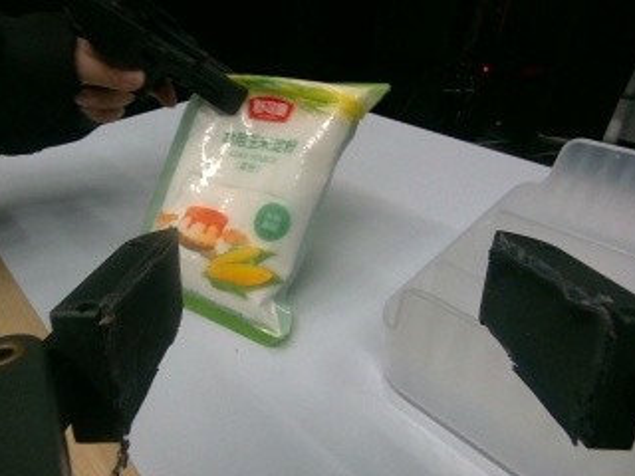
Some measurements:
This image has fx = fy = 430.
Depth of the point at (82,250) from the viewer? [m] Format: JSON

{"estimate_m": 0.364}

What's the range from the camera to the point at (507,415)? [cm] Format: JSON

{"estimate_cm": 19.5}

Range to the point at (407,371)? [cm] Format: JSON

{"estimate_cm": 23.1}

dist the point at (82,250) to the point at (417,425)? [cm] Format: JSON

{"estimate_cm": 30.3}

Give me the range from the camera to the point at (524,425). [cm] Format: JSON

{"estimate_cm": 19.1}

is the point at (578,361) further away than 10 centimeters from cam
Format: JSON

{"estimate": false}

